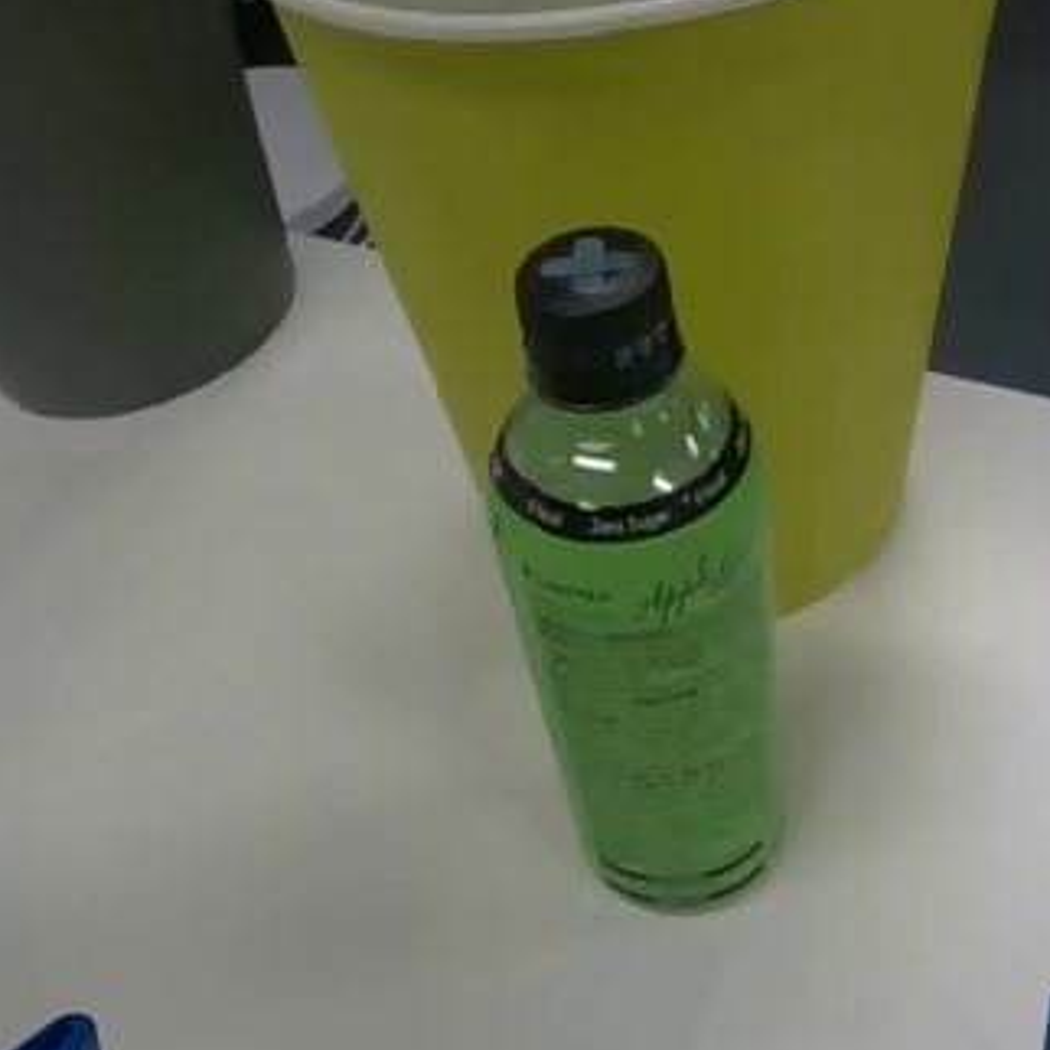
What would you say the width of the plastic bottle at x=644, y=663 is (inches)? Just the number. -> 2.3
If you measured from the camera, would the gray bin at x=40, y=105 or the green bin at x=461, y=174 be closer? -> green bin
